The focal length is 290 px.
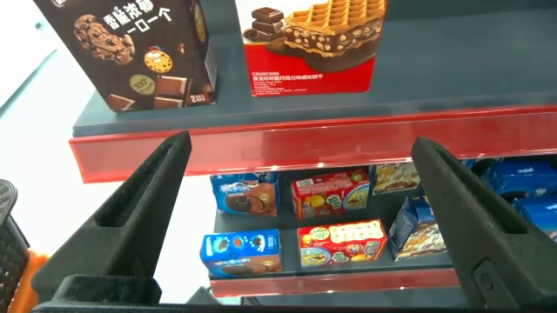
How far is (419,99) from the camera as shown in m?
0.198

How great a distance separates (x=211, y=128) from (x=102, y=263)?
14.2cm

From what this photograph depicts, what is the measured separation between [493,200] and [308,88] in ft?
0.457

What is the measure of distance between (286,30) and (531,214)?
529 millimetres

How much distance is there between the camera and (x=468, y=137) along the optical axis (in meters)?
0.206

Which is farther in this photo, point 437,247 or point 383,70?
point 437,247

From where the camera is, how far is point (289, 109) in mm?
196

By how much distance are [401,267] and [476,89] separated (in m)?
0.370

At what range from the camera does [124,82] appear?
18.7 centimetres

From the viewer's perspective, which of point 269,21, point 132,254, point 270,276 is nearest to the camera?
point 132,254

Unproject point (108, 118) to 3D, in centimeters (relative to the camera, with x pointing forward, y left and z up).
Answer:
(20.3, 12.1, 3.0)

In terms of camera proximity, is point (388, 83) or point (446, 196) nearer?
point (446, 196)

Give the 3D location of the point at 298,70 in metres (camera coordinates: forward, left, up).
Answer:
(0.191, -0.014, 0.060)

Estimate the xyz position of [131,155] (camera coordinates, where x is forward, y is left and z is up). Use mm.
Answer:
(207, 106, 4)

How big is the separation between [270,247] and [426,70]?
0.320m

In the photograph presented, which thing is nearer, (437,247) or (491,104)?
(491,104)

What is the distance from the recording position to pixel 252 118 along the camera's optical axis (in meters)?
0.199

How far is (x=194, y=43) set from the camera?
6.85 inches

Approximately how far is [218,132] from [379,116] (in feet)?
0.370

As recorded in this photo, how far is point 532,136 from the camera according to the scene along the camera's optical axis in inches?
8.06

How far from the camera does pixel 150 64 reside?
0.587 feet

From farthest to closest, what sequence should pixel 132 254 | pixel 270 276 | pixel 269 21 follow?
pixel 270 276, pixel 269 21, pixel 132 254

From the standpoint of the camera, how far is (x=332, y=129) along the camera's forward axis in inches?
7.85
